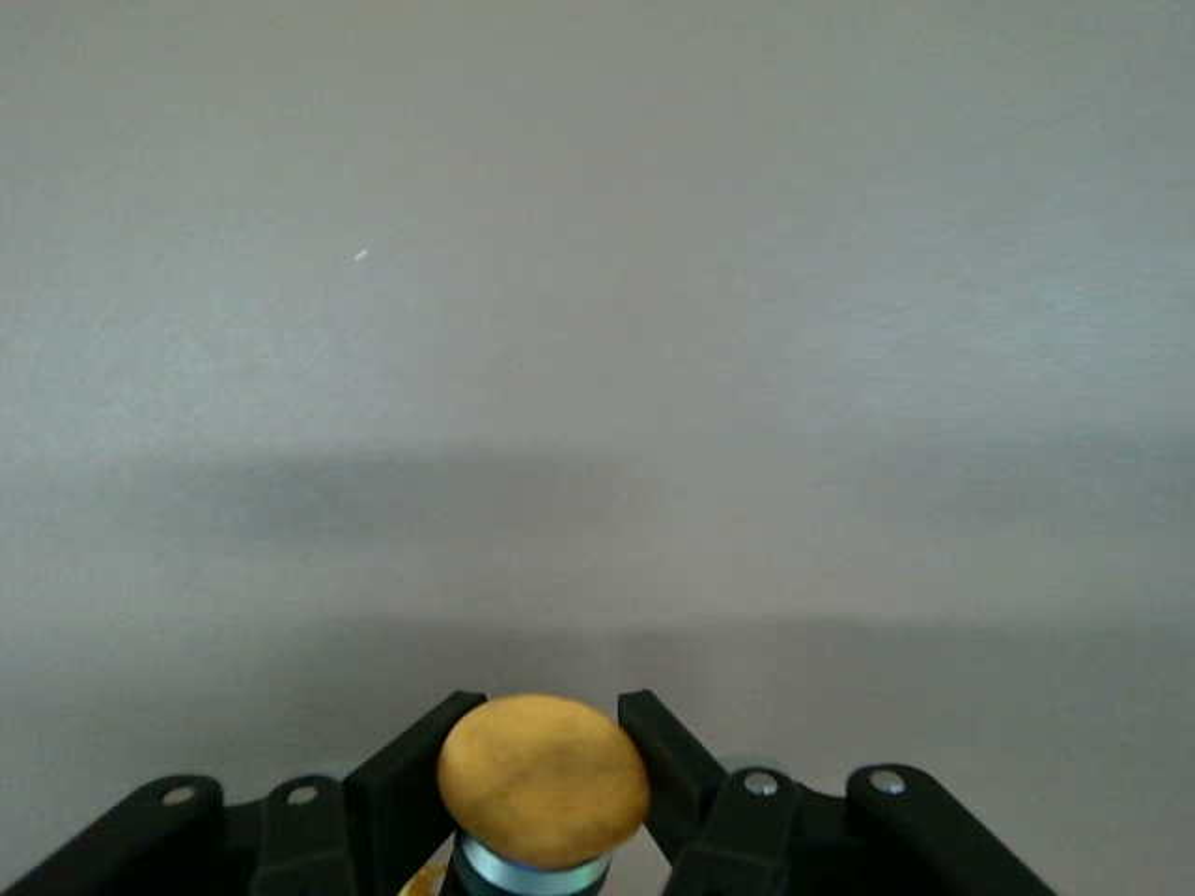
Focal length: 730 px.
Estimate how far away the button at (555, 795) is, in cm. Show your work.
Actual size ~ 3.5 cm
Endpoints: (441, 795), (648, 795)
Size in the image = 648 - 441 = 207 px
Distance from the camera = focal length * actual size / size in the image = 730 * 3.5 / 207 = 12.3 cm
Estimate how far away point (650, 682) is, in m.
0.243
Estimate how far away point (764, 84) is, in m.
0.230
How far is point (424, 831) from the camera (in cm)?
10.8
